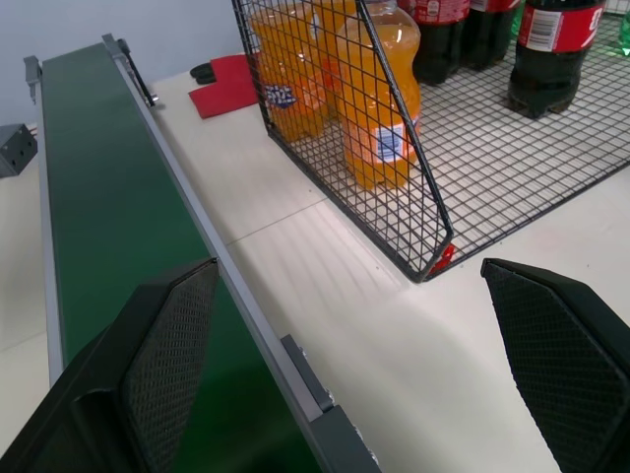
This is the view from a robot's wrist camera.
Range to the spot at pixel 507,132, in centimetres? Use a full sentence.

From the lens, the spot at pixel 507,132 is about 38 cm away.

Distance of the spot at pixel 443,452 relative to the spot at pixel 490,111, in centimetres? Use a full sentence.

A string stretched from the spot at pixel 490,111 to the spot at pixel 443,452 would measure 34 cm.

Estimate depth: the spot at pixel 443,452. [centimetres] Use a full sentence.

The estimated depth of the spot at pixel 443,452 from the camera is 20 cm.

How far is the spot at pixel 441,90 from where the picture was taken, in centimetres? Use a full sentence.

The spot at pixel 441,90 is at a depth of 45 cm.

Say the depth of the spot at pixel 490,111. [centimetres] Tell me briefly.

The spot at pixel 490,111 sits 41 cm from the camera.

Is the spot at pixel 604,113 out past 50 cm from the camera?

no

